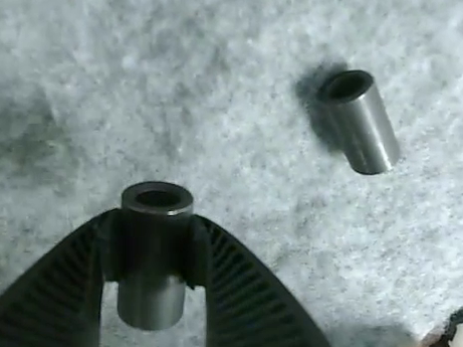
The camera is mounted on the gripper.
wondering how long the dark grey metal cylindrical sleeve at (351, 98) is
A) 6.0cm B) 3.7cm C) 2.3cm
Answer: B)
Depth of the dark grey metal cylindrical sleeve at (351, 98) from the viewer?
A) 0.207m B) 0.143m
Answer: B)
